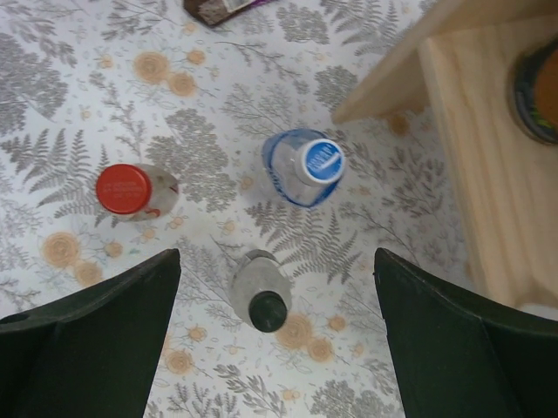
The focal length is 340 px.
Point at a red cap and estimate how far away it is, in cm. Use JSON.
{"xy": [123, 187], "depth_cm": 25.9}
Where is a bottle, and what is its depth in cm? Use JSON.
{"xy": [302, 160], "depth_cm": 22.3}
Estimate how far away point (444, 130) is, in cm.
23.7
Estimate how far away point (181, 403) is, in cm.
40.2
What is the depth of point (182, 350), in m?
0.405
